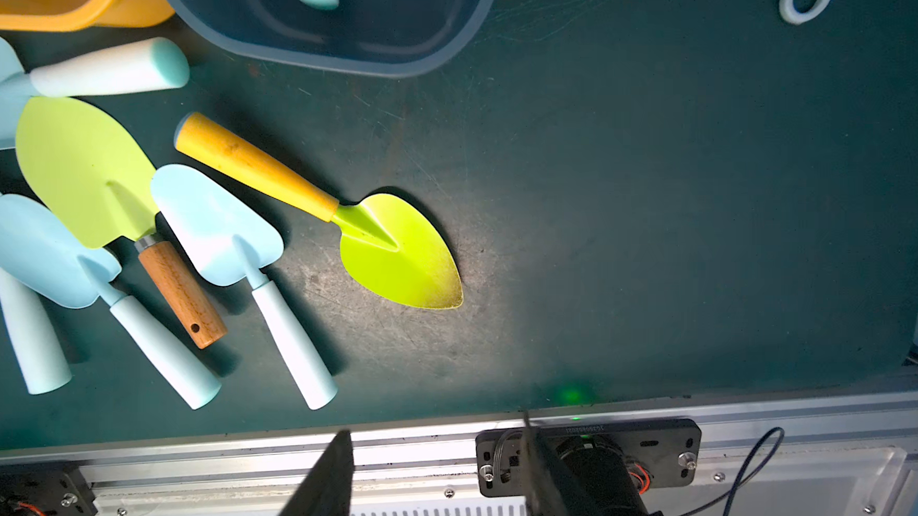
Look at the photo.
Prompt: left or right of the jaws: the orange-handled green shovel at pixel <393, 249>
Tell me briefly.
Response: From what I can see, left.

Prompt: quick check: the wooden handle at pixel <206, 140> left or right of the tool tip
Tell me briefly.
Response: For the wooden handle at pixel <206, 140>, it's left.

Prompt: Is the wooden handle at pixel <206, 140> higher or lower than the gripper's aim point in the wrist camera, and by what distance? I need it in cm. Tell me briefly.
Response: Just 5.1 centimetres up.

Prompt: Going 9.4 centimetres along the direction the fingers point: short of the wooden handle at pixel <206, 140> still? Reply YES or NO.
Response: YES.

Prompt: how far forward along the gripper's axis is the orange-handled green shovel at pixel <393, 249> relative to the finger tips
I need it in cm. Tell me briefly.
Response: It's 17.9 centimetres.

